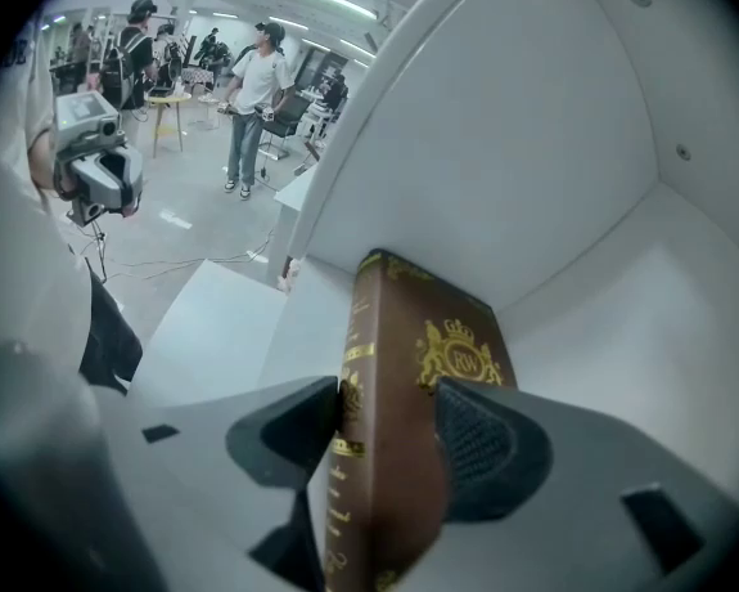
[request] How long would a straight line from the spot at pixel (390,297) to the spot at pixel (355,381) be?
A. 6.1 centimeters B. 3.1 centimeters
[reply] A
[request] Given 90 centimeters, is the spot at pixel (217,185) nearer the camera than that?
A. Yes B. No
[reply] B
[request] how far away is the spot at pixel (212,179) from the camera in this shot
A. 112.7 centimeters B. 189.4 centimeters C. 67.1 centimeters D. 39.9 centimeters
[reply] B
